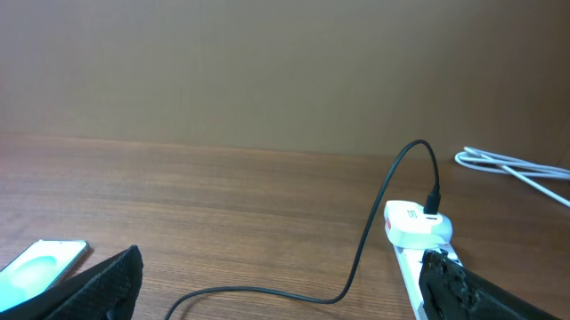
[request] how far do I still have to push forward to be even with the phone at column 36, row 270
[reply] 15.9 centimetres
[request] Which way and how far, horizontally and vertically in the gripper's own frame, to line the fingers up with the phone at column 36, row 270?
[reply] left 26.8 centimetres, down 16.9 centimetres
